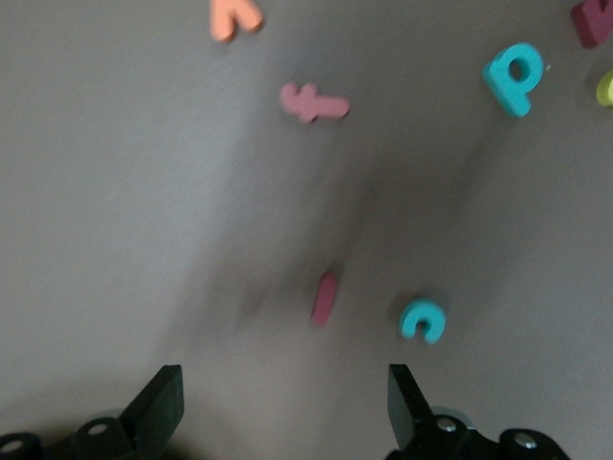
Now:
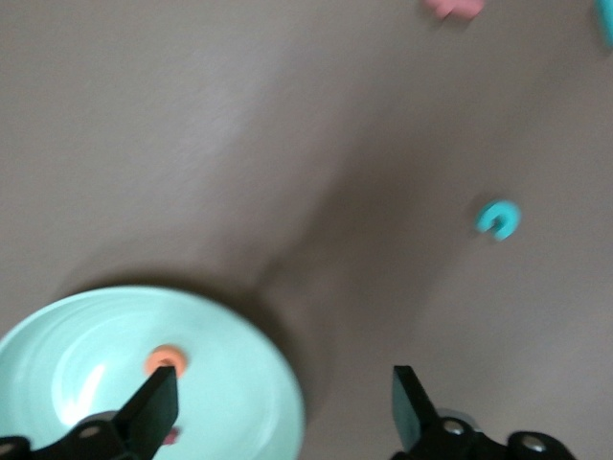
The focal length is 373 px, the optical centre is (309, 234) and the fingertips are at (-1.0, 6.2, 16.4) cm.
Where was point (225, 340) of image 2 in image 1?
out of view
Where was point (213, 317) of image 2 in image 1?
out of view
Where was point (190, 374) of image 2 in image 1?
out of view
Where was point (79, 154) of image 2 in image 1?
out of view
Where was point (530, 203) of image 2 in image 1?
[453, 305]
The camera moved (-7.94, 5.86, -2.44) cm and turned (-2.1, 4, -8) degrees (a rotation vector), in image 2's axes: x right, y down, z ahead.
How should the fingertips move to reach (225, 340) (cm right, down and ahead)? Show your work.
Same point in image 1: out of view, so can't triangulate
Depth by eye ≈ 23.5 cm
Right of the camera = (x - centre x) · depth / focal length = (225 - 309) · 23.5 / 373 = -5.3 cm
Down from the camera = (y - centre y) · depth / focal length = (340 - 234) · 23.5 / 373 = 6.7 cm
Offset = (right, down, depth) - fingertips = (-5.3, 6.7, 23.5) - (-1.0, 6.2, 16.4) = (-4.3, 0.5, 7.1) cm
Would the fingertips close on that exact spot? no
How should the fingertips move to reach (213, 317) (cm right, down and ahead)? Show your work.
Same point in image 1: out of view, so can't triangulate
Depth by eye ≈ 22.4 cm
Right of the camera = (x - centre x) · depth / focal length = (213 - 309) · 22.4 / 373 = -5.8 cm
Down from the camera = (y - centre y) · depth / focal length = (317 - 234) · 22.4 / 373 = 5.0 cm
Offset = (right, down, depth) - fingertips = (-5.8, 5.0, 22.4) - (-1.0, 6.2, 16.4) = (-4.8, -1.2, 6.0) cm
Would the fingertips close on that exact spot? no
